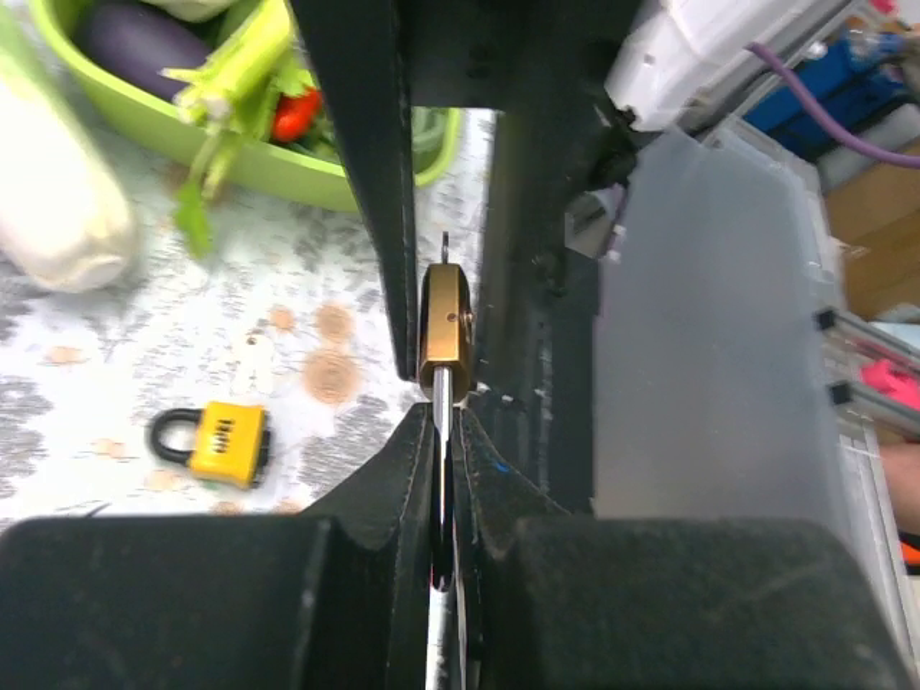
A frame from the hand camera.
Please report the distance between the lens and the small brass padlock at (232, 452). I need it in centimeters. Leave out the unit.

32.8

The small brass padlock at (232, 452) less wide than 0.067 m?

Yes

